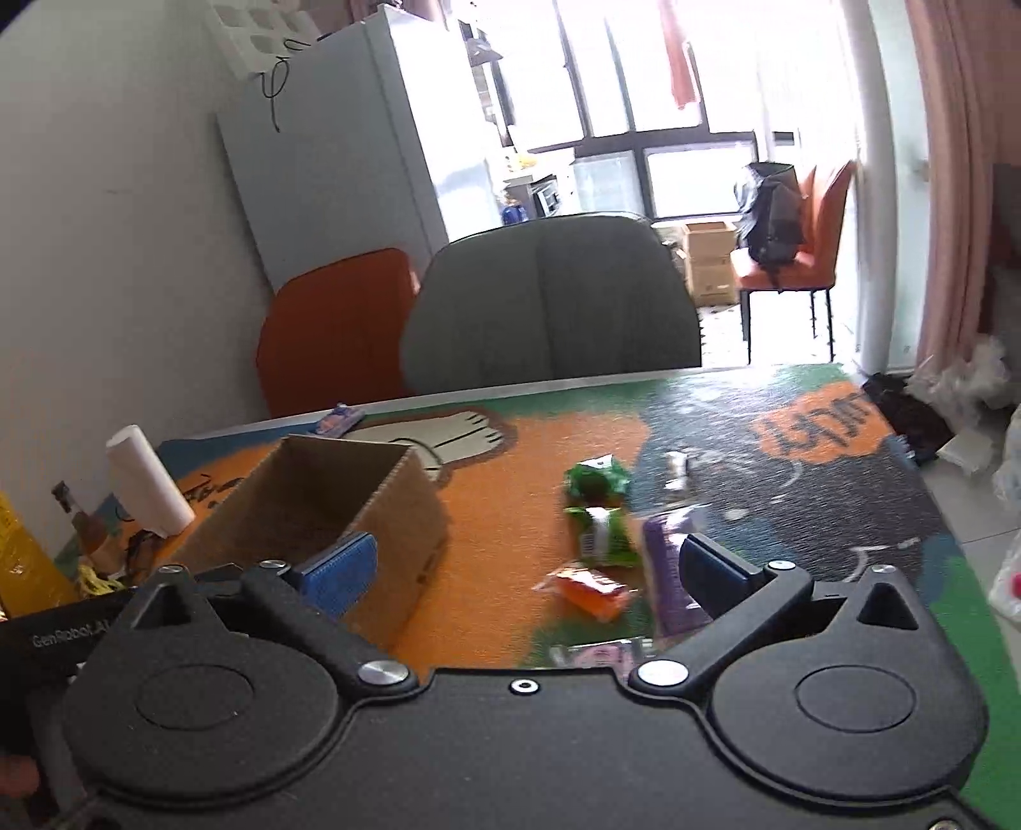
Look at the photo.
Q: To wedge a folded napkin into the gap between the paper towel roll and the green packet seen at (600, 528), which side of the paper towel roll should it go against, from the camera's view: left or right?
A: right
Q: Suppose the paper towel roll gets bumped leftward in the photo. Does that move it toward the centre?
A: no
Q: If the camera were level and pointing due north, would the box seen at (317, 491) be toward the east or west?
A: west
